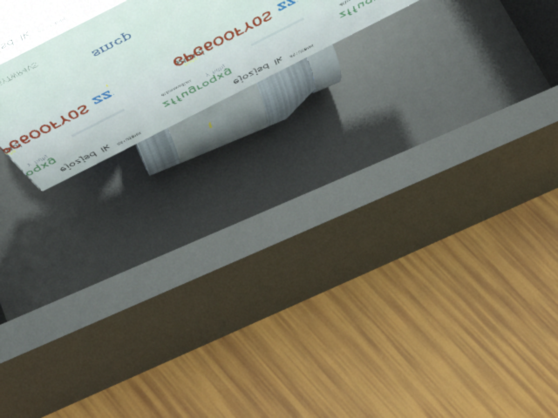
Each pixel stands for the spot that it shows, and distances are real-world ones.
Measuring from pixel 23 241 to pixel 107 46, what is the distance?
0.144 metres

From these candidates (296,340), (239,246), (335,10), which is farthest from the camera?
(296,340)

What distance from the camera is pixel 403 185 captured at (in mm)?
320

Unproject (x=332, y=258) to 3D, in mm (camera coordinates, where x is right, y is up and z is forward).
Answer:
(21, -19, 373)

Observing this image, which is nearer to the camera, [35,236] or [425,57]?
[35,236]

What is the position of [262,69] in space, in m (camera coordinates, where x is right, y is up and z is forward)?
(-0.006, 0.053, 0.364)

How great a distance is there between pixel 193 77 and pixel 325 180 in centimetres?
11.2

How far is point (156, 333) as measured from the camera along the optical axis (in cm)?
36.0

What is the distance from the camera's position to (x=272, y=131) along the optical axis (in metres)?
0.451

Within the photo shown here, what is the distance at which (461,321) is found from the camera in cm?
42.8

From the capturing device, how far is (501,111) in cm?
32.8

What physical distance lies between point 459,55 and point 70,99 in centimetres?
20.9

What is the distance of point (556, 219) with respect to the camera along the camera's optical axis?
442mm

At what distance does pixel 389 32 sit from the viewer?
467 mm

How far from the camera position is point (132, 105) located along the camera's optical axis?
35.1 cm

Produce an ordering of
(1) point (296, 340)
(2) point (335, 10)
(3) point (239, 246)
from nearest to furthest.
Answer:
(3) point (239, 246)
(2) point (335, 10)
(1) point (296, 340)

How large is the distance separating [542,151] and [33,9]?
0.630 ft

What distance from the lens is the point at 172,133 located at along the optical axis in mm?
411

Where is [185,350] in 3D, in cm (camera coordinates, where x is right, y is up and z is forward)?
(-4.1, -6.2, 41.6)

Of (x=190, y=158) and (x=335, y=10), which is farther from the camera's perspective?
(x=190, y=158)

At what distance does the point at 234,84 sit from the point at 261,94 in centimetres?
5.3

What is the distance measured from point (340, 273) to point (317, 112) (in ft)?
0.285

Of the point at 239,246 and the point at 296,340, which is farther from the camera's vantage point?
the point at 296,340
